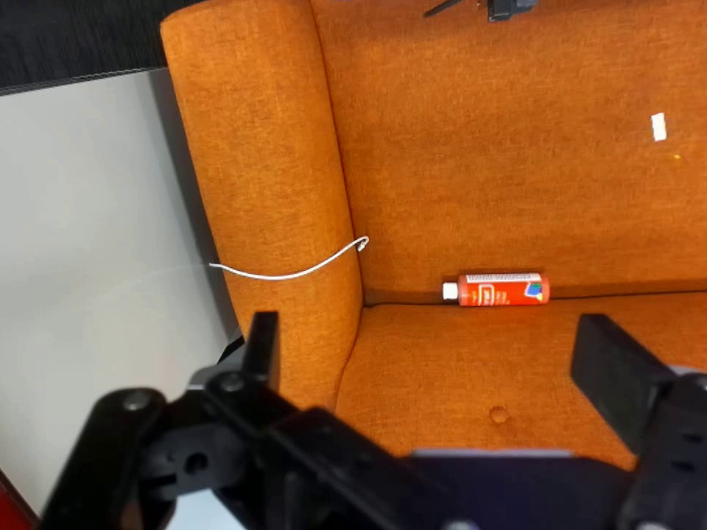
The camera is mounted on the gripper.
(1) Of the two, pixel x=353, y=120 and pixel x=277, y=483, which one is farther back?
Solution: pixel x=353, y=120
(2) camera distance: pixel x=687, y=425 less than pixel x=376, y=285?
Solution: yes
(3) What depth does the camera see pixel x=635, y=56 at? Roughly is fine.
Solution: 806 millimetres
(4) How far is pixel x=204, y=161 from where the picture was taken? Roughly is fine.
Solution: 799 millimetres
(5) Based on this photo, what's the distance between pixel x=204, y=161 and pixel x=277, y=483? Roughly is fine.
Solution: 760 millimetres
